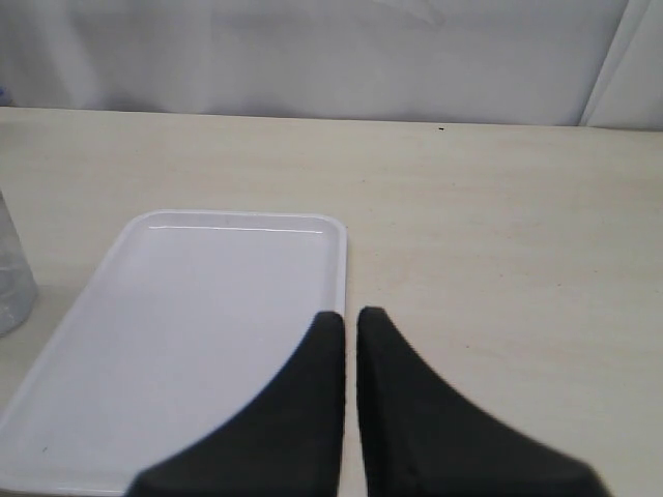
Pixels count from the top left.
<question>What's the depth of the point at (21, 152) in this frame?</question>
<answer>58.4 cm.</answer>
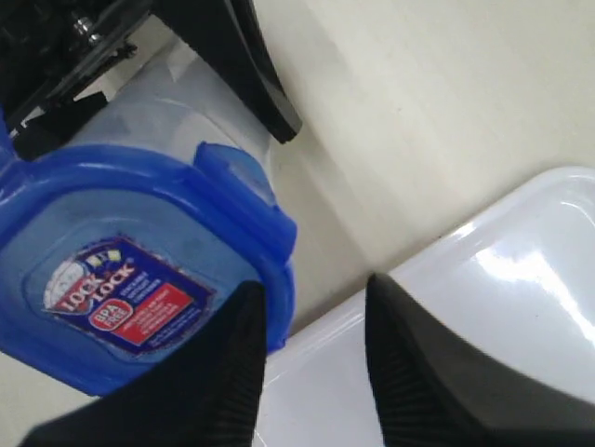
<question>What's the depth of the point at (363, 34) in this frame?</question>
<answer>26.0 cm.</answer>
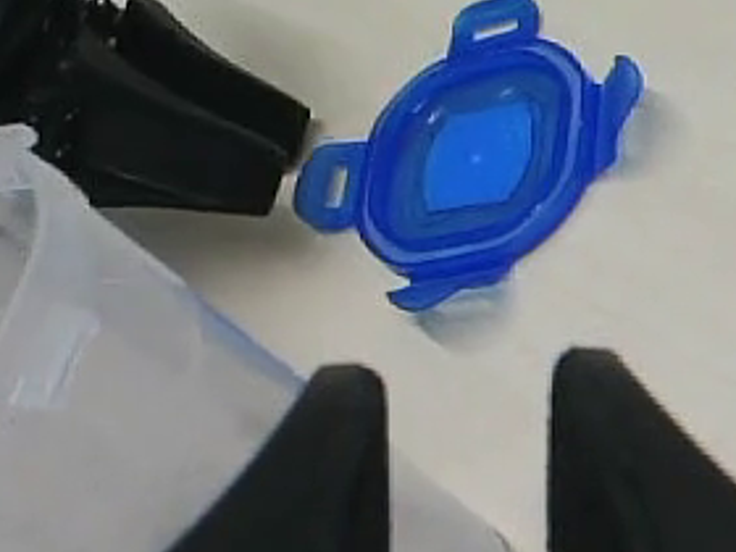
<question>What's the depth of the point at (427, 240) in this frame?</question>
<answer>39.4 cm.</answer>
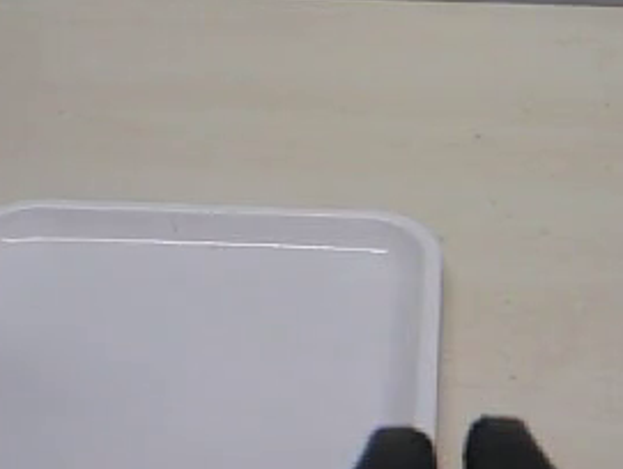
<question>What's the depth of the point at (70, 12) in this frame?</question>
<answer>66.8 cm.</answer>
